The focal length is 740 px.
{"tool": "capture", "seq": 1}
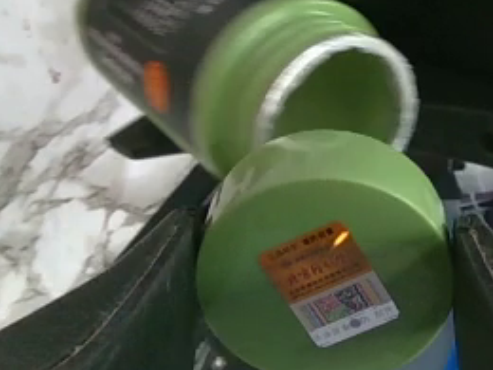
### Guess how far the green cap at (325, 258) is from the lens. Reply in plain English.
It's roughly 13.7 centimeters from the lens.

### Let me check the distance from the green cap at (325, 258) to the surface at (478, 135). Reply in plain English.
Best guess: 8.6 centimeters.

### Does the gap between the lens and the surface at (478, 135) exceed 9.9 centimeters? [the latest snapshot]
Yes.

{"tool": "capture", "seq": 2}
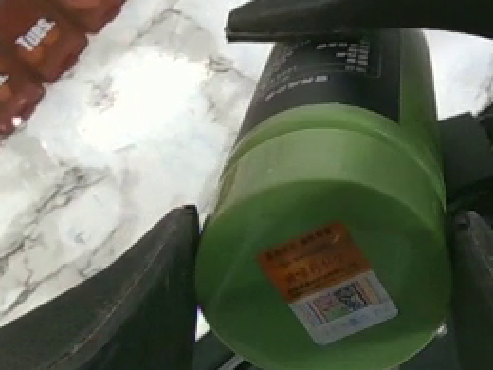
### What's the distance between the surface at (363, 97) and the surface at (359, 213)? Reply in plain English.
Roughly 3.4 centimeters.

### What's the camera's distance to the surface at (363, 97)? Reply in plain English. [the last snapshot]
Roughly 15.4 centimeters.

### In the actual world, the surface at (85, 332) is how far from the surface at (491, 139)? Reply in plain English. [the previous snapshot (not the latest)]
14.3 centimeters

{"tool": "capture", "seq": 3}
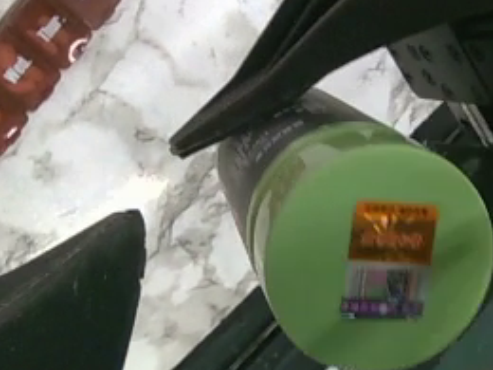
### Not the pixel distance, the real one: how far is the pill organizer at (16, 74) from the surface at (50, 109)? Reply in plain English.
I'd say 3.7 centimeters.

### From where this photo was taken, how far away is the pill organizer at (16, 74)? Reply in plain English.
It's about 39.2 centimeters away.

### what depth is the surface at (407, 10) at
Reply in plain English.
It's about 17.5 centimeters away.

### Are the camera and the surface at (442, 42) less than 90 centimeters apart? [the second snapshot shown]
Yes.

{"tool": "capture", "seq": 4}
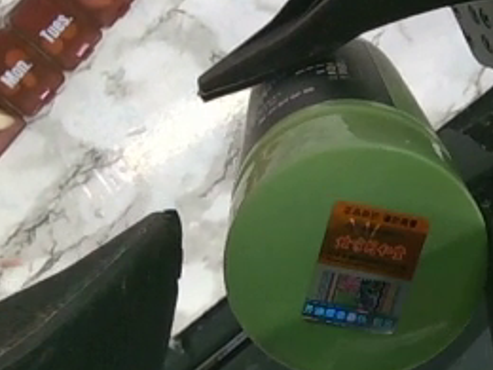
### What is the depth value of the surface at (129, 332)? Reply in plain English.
Roughly 12.1 centimeters from the viewpoint.

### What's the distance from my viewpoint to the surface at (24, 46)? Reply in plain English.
Roughly 36.7 centimeters.

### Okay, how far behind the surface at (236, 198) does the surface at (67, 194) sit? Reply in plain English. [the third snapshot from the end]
It's 23.5 centimeters farther away.

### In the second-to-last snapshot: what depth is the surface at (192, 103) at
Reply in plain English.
About 47.2 centimeters from the camera.

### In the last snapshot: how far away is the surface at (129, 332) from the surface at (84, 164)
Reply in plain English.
Around 30.1 centimeters, point to point.

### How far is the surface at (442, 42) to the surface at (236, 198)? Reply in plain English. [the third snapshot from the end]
About 35.8 centimeters apart.

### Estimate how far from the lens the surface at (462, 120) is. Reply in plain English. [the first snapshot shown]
That's 20.1 centimeters.

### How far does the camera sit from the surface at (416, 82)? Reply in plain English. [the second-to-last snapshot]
It's 25.1 centimeters away.

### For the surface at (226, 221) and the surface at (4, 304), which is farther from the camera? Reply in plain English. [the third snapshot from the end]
the surface at (4, 304)

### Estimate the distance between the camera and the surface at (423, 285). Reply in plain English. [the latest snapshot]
Its depth is about 13.7 centimeters.

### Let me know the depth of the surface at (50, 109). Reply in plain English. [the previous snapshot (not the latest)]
42.6 centimeters, roughly.

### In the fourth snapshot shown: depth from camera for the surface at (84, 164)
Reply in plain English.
Close to 41.2 centimeters.

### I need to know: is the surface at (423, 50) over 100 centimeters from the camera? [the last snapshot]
No.

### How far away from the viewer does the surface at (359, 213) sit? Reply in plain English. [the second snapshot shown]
Close to 13.0 centimeters.

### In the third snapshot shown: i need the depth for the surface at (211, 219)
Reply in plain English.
The camera is 47.8 centimeters from the surface at (211, 219).

